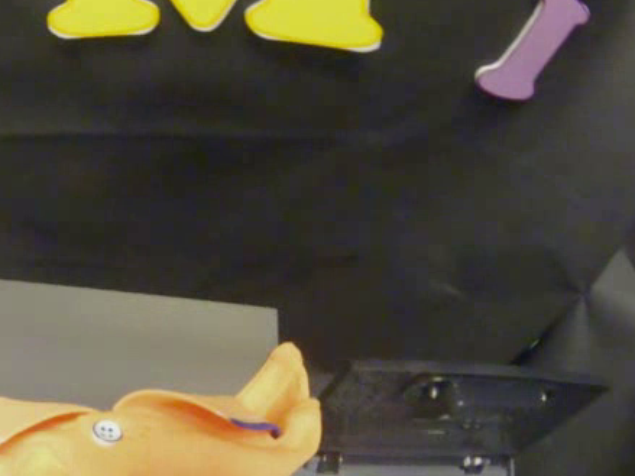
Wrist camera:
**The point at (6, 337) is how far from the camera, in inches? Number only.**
10.0

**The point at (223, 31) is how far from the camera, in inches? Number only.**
18.6

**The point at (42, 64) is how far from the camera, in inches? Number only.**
17.2

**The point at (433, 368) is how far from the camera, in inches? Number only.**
15.3

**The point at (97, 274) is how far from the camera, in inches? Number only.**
32.6

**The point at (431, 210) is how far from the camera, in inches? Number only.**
33.5

